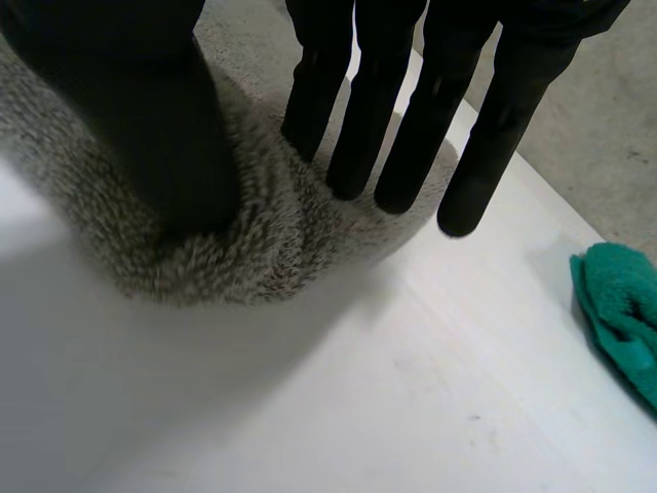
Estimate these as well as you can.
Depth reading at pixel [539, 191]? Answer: About 553 millimeters.
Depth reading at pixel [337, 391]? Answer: About 144 millimeters.
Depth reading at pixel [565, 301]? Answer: About 325 millimeters.
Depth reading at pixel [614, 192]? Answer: About 603 millimeters.
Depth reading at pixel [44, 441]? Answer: About 97 millimeters.
